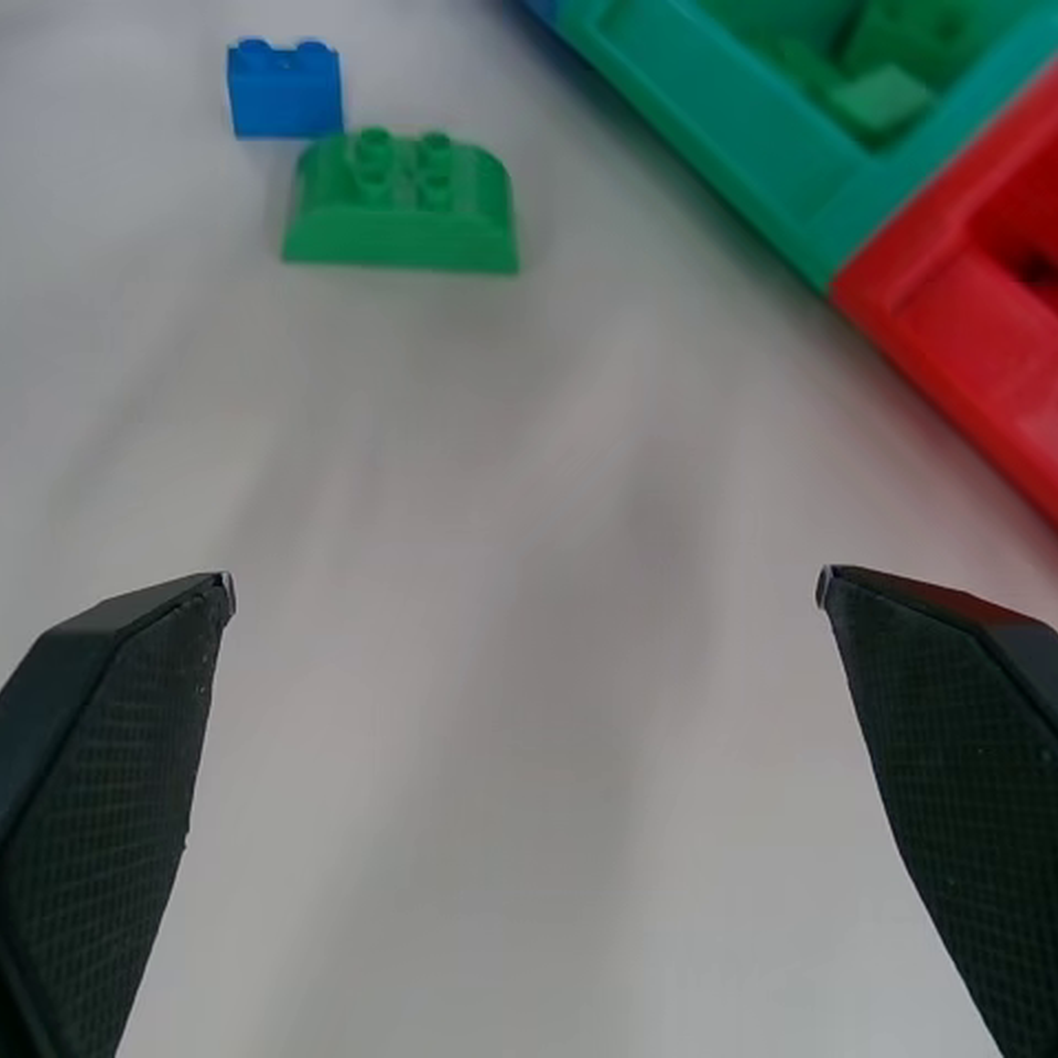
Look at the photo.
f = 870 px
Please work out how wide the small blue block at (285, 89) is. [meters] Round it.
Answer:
around 0.03 m
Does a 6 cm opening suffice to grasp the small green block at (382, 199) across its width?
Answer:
yes
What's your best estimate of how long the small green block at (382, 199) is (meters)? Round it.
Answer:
around 0.06 m
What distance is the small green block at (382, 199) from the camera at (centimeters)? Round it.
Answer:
around 22 cm
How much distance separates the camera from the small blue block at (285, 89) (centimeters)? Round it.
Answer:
around 24 cm
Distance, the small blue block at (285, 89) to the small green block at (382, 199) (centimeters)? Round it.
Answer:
around 6 cm
